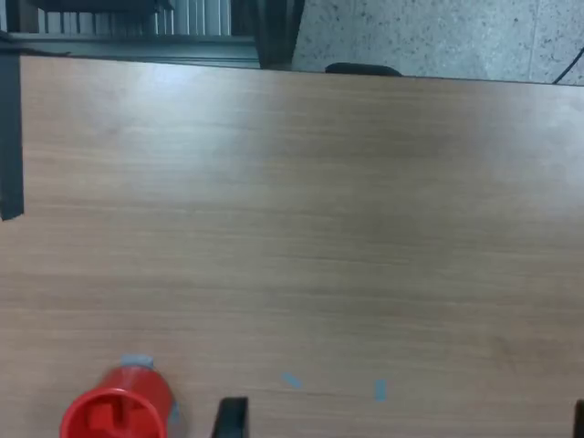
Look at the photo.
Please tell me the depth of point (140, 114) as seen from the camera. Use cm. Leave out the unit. 54.0
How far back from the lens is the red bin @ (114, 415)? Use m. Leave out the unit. 0.559
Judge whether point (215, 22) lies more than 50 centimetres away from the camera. yes
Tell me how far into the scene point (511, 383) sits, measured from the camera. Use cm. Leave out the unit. 58.9
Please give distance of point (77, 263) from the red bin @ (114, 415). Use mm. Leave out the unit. 156
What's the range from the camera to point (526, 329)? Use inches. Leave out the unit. 22.9
